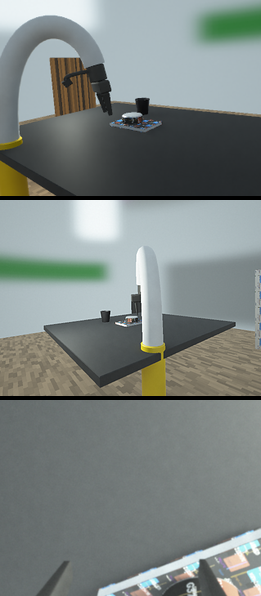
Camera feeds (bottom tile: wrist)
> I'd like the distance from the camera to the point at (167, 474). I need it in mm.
217
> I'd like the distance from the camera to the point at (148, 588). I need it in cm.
27.6
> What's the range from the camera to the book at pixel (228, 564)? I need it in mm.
246
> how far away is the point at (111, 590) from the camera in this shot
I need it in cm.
29.4
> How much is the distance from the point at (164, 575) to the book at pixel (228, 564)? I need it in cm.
6.3
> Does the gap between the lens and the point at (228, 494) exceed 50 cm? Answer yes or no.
no
